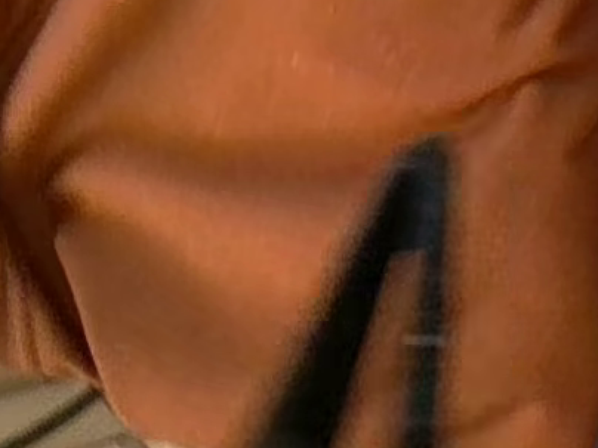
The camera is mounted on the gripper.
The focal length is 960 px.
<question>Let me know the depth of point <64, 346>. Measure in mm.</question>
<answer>Point <64, 346> sits about 350 millimetres away.</answer>
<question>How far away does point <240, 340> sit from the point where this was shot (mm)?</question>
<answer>Around 292 millimetres.</answer>
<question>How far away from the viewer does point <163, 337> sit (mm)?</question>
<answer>Around 311 millimetres.</answer>
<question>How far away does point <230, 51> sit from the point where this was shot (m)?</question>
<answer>Estimated at 0.289 metres.</answer>
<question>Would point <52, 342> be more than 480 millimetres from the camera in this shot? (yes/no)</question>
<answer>No</answer>
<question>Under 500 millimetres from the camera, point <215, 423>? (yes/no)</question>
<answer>Yes</answer>
